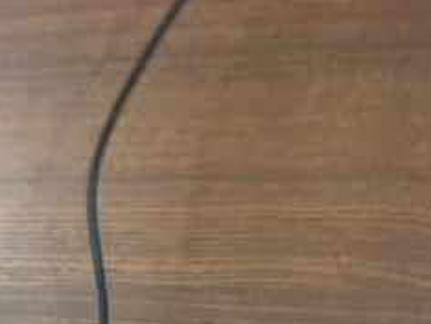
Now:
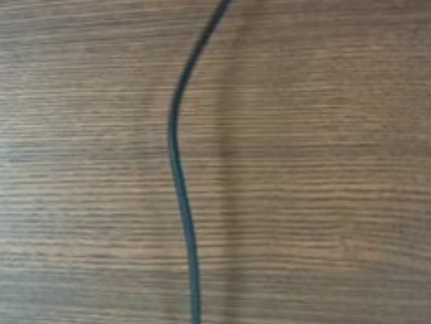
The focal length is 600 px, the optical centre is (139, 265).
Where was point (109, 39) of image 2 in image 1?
[120, 73]
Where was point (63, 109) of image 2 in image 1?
[77, 136]
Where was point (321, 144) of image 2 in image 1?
[315, 169]
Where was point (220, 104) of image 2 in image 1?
[222, 132]
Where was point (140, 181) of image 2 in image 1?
[149, 202]
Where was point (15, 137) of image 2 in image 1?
[33, 161]
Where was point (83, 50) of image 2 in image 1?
[97, 83]
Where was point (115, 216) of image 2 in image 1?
[124, 235]
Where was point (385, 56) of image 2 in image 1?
[373, 89]
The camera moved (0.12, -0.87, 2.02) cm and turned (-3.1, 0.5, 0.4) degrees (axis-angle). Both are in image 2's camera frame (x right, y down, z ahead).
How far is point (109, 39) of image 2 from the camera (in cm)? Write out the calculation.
Match in image 1: (120, 73)
Lens distortion: small
Corrected for the turn = (120, 73) rotated by (3.1, -0.5, -0.4) degrees = (113, 37)
Parallax in x = 113 - 109 = 4 px, too small to triangulate
Depth: about 27.8 cm
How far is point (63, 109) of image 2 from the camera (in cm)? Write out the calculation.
Match in image 1: (77, 136)
Lens distortion: small
Corrected for the turn = (77, 136) rotated by (3.1, -0.5, -0.4) degrees = (70, 102)
Parallax in x = 70 - 63 = 7 px, too small to triangulate
Depth: about 28.4 cm
